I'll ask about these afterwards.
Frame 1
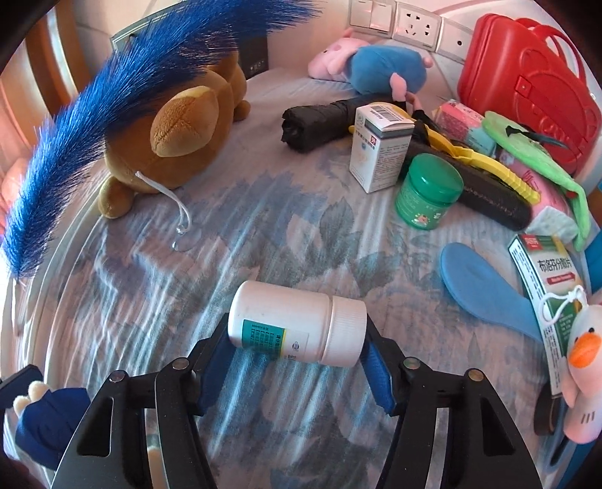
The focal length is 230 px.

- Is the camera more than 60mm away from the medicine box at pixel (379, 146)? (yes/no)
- Yes.
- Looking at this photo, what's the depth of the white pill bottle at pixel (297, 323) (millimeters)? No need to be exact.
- Close to 89mm.
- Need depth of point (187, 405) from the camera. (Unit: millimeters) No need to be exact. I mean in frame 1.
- Approximately 56mm.
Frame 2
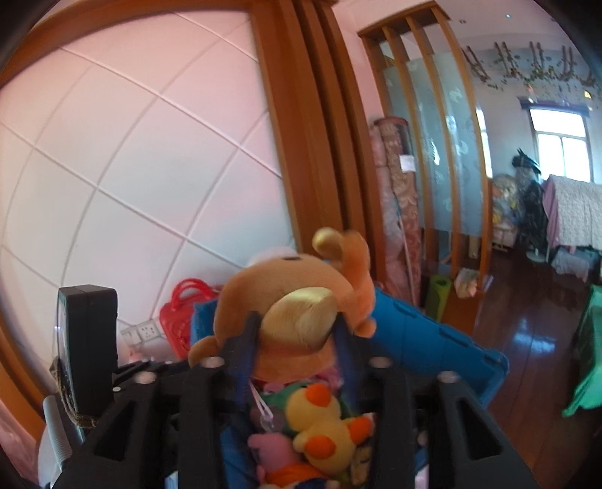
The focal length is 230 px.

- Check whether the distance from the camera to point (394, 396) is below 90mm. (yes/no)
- Yes.
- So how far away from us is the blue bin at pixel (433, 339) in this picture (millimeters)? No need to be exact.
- That's 335mm.
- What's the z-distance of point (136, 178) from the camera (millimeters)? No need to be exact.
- Close to 675mm.
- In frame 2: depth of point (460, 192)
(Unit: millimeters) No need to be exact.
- About 1124mm from the camera.
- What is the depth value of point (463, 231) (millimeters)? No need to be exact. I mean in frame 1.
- The depth is 152mm.
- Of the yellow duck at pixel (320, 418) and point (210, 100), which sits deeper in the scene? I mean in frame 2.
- Point (210, 100) is farther.
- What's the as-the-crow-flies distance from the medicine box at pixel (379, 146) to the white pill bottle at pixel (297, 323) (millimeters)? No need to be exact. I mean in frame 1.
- Close to 117mm.
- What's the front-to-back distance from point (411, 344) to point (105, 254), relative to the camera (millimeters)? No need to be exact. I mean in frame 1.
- Point (105, 254) is 28mm farther back.
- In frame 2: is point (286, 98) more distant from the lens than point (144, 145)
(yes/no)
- Yes.
